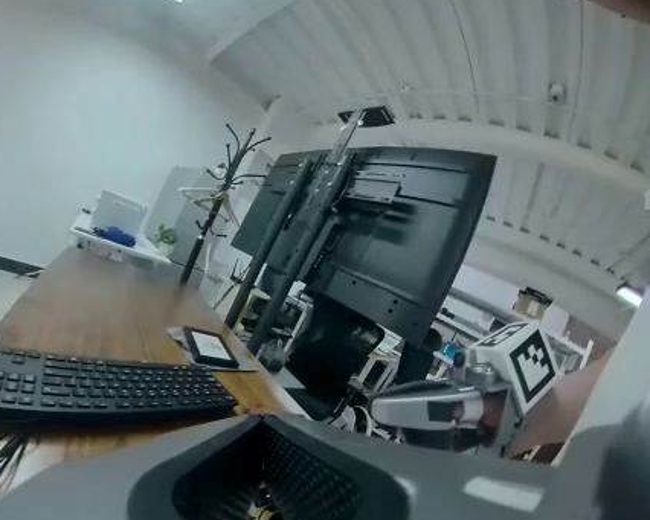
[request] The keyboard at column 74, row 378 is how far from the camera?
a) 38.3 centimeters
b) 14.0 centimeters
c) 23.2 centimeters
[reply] b
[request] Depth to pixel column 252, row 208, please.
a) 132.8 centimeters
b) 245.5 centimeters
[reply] a
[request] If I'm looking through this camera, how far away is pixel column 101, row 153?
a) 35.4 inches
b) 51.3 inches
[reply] b
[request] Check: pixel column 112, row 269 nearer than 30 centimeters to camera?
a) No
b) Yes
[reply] a
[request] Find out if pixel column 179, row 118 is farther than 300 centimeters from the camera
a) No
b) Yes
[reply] a
